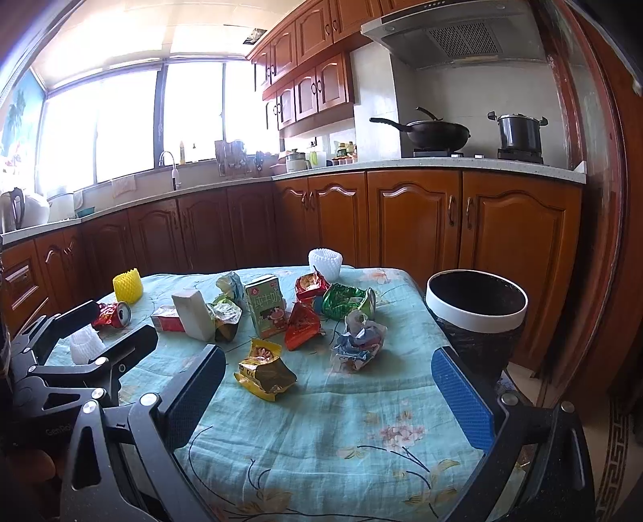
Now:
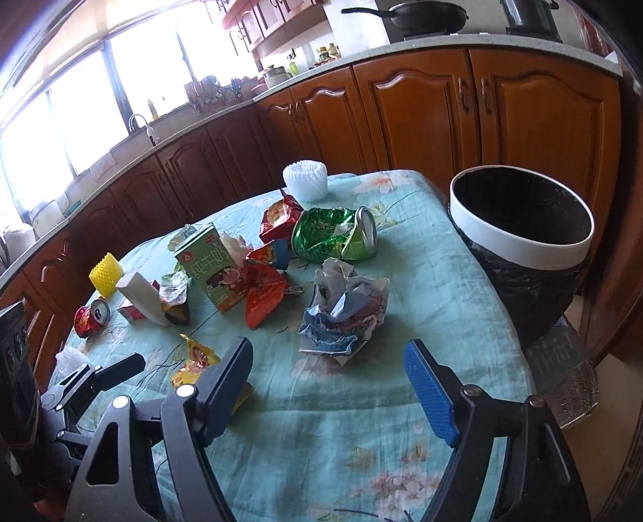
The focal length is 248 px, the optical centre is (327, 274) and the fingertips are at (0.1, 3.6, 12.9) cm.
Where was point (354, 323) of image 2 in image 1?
[367, 346]
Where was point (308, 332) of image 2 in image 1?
[339, 348]
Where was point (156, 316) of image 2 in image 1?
[202, 330]
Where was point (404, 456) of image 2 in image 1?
[397, 416]
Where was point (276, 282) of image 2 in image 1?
[313, 322]
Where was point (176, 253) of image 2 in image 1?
[246, 286]
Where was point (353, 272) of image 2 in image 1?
[367, 320]
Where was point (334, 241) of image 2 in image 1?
[351, 305]
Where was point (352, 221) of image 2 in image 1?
[362, 296]
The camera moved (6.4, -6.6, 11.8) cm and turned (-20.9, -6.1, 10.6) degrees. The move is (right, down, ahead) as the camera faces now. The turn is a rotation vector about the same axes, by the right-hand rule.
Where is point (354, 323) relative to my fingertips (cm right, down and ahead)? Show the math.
Match in image 1: (367, 346)
Lens distortion: small
With the camera's turn undone = (367, 346) rotated by (20.9, 6.1, -10.6) degrees = (397, 244)
Shift in y = 244 - 323 = -79 px
Pixels from centre = 244 - 274 = -30 px
Depth = (focal length · move down - pixels from centre · move ahead) / shift = (248 · (-6.6) - (-30) · 11.8) / (-79) = (-1636.8 - (-354)) / (-79) = -1282.8 / (-79) = 16.2 cm
Right of the camera = (x - centre x) · depth / focal length = (354 - 327) · 16.2 / 248 = 1.8 cm
Down from the camera = (y - centre y) · depth / focal length = (323 - 274) · 16.2 / 248 = 3.2 cm
Offset = (right, down, depth) - fingertips = (1.8, 3.2, 16.2) - (0.1, 3.6, 12.9) = (1.7, -0.4, 3.3) cm
Would the fingertips close on that exact spot? no
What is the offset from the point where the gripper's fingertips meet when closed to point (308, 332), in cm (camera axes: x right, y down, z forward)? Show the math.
Match in image 1: (339, 348)
Lens distortion: small
With the camera's turn undone = (339, 348) rotated by (20.9, 6.1, -10.6) degrees = (370, 250)
Shift in y = 250 - 332 = -82 px
Pixels from centre = 250 - 274 = -24 px
Depth = (focal length · move down - pixels from centre · move ahead) / shift = (248 · (-6.6) - (-24) · 11.8) / (-82) = (-1636.8 - (-283.2)) / (-82) = -1353.6 / (-82) = 16.5 cm
Right of the camera = (x - centre x) · depth / focal length = (308 - 327) · 16.5 / 248 = -1.3 cm
Down from the camera = (y - centre y) · depth / focal length = (332 - 274) · 16.5 / 248 = 3.9 cm
Offset = (right, down, depth) - fingertips = (-1.3, 3.9, 16.5) - (0.1, 3.6, 12.9) = (-1.4, 0.3, 3.6) cm
Would the fingertips close on that exact spot? no
